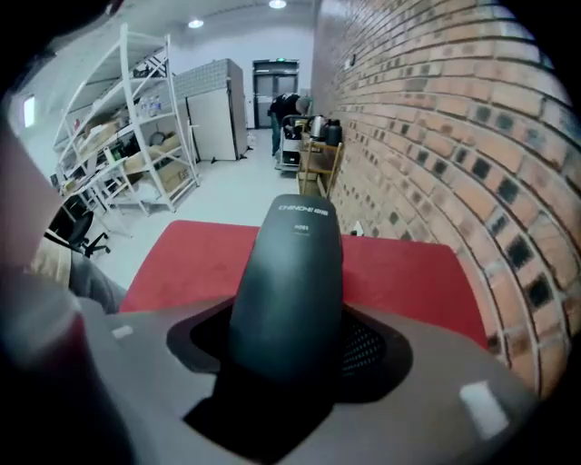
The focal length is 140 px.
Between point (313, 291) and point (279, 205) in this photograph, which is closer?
point (313, 291)

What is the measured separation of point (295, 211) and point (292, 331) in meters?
0.079

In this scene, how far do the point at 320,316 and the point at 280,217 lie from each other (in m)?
0.072

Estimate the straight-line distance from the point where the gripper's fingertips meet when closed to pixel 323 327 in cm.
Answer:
4.7

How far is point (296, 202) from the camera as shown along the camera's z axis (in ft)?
0.352

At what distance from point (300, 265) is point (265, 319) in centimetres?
3.8

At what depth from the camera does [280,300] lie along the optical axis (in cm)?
7.4

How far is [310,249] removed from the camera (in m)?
0.091

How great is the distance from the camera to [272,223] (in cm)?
10.3

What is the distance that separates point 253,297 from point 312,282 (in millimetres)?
38

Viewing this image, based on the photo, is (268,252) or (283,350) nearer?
(283,350)

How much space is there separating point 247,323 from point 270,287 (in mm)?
26

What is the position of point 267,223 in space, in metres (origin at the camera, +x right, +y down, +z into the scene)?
(-0.018, -0.003, 0.105)

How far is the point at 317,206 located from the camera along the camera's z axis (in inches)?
4.17

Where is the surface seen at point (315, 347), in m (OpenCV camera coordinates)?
(0.014, 0.066, 0.061)

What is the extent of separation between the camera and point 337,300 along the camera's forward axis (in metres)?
0.078

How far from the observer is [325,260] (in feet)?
0.293

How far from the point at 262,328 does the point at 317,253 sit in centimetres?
5.6

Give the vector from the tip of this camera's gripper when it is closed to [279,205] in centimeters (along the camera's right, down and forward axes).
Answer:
(-0.2, -7.1, 0.2)

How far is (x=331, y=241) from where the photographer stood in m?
0.097

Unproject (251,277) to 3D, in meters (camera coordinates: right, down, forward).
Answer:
(-0.026, 0.033, 0.087)

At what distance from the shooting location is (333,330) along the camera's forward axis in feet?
0.221
